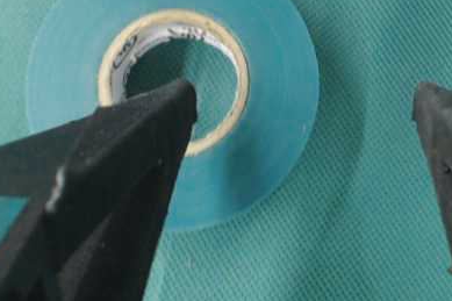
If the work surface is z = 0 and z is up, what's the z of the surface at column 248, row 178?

around 0.7 inches

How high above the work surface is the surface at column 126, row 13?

around 0.7 inches

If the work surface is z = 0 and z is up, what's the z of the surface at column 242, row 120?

around 0.7 inches

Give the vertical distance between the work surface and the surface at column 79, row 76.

around 0.7 inches

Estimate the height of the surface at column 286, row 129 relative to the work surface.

around 0.7 inches

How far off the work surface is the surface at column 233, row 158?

around 0.7 inches

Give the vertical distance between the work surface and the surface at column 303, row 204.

around 0.0 inches

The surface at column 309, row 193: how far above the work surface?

around 0.0 inches

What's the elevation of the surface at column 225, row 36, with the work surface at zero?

around 0.7 inches

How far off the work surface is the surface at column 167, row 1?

around 0.7 inches

